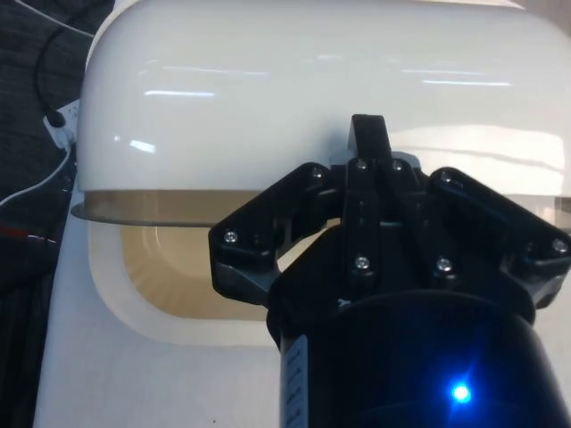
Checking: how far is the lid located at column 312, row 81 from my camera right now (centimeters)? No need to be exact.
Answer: It's 29 cm away.
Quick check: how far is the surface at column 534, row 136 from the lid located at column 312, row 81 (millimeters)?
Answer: Approximately 127 mm.
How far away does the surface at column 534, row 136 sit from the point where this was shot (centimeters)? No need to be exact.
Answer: Approximately 30 cm.
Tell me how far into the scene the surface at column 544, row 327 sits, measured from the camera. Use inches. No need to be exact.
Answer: 22 in from the camera.
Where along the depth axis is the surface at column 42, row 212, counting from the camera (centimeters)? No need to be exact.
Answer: It's about 137 cm away.
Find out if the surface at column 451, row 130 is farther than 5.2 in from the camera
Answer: Yes.
